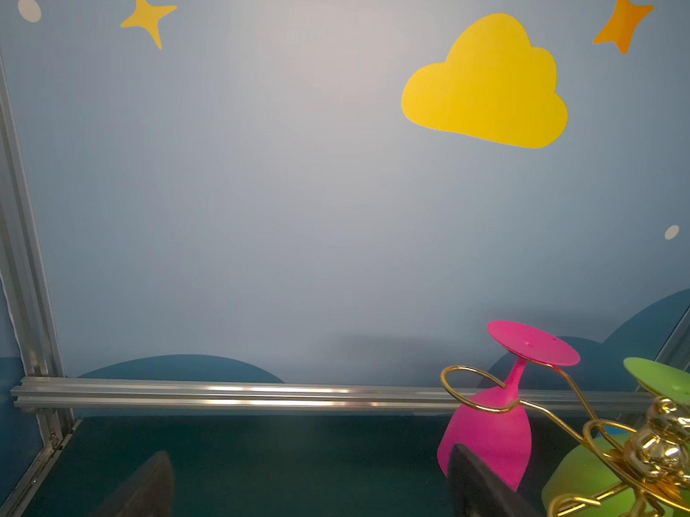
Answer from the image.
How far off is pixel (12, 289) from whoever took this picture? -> 35.5 centimeters
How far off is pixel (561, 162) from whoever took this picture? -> 52.4 centimeters
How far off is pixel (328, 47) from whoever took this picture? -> 39.3 centimeters
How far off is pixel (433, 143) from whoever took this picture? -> 46.3 centimeters
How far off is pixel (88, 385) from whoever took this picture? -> 40.5 centimeters
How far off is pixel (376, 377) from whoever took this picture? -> 58.1 centimeters
